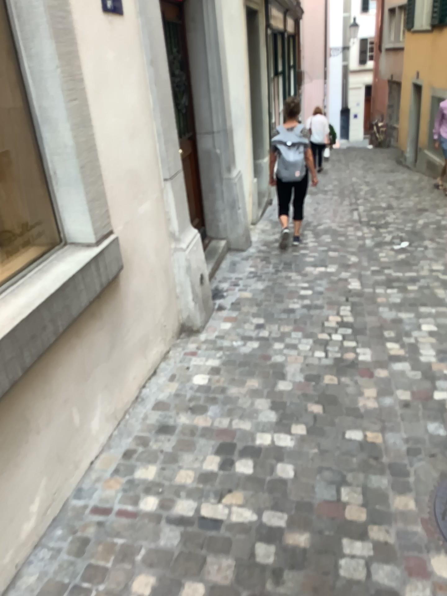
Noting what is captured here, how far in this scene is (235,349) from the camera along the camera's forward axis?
320 centimetres

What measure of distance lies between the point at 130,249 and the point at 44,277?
2.46 feet

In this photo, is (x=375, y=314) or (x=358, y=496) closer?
(x=358, y=496)

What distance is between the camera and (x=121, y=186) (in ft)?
8.20

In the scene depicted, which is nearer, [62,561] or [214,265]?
[62,561]

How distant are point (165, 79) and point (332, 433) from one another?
2391 millimetres

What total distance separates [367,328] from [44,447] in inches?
92.0

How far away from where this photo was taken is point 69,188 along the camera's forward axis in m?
2.14

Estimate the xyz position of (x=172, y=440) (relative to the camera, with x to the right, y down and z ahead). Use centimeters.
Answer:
(-24, 71, 233)

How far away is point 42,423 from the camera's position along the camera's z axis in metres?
1.80

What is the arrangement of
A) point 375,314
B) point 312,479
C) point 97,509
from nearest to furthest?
point 97,509 → point 312,479 → point 375,314

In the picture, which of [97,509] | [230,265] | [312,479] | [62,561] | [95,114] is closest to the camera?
[62,561]

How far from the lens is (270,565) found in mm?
1678

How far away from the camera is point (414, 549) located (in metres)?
1.74

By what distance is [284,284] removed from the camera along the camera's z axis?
430 centimetres

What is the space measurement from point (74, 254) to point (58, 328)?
40 cm

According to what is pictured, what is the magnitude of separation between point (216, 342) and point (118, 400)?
3.08 ft

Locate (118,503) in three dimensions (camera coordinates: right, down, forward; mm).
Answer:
(-418, 852, 1960)

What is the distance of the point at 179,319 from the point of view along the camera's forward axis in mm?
3461

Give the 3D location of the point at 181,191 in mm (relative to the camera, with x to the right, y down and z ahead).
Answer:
(-286, -702, 3395)

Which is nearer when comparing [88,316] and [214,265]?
[88,316]

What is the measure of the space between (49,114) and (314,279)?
9.47ft

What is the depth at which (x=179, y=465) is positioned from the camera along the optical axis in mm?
2160
